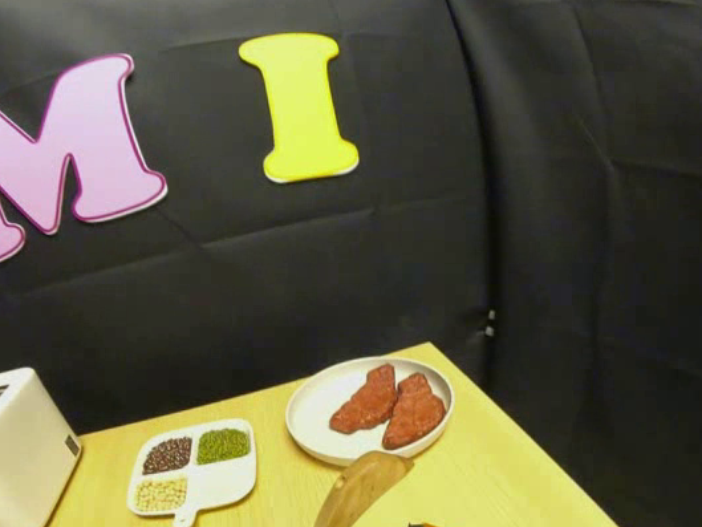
Estimate the camera's range to the spot at pixel <518, 52>. Answer: 68.3 centimeters
please estimate depth for the spot at pixel <527, 390> Answer: 84.7 centimeters
How far back from the lens is the spot at pixel <354, 163>? Answer: 71.3 centimeters
